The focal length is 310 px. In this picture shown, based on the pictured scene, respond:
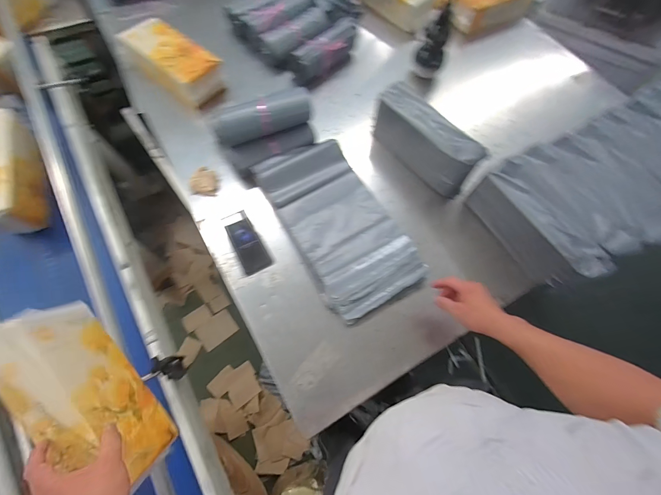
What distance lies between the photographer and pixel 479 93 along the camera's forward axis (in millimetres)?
1393

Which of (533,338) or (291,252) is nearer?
(533,338)

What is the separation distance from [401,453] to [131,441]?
0.432m

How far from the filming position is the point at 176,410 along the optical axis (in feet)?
2.518

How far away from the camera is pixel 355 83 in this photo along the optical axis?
1052 millimetres

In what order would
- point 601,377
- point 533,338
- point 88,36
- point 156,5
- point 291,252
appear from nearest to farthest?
point 601,377, point 533,338, point 291,252, point 156,5, point 88,36

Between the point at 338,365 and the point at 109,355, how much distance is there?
0.433m

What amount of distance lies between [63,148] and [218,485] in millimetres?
1048

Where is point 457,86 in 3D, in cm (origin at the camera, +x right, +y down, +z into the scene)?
(57.0, -72.4, 140.6)

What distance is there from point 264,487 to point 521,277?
1.168 metres

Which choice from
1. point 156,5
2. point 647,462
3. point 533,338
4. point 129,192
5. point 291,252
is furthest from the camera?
point 129,192

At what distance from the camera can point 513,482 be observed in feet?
0.765

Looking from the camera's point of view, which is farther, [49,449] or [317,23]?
[317,23]

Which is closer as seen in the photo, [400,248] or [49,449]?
[49,449]

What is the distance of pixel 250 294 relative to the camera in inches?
28.19

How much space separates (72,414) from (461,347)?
149.8 cm

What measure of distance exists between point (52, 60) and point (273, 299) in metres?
1.234

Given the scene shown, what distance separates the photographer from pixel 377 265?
2.354 feet

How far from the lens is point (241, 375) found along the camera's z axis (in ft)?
4.441

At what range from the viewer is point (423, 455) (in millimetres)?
314

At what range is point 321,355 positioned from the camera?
679 mm

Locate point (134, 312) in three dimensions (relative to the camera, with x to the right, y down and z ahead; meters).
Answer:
(-0.526, 0.175, 0.837)

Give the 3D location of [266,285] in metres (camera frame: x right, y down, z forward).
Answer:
(-0.149, 0.089, 0.729)
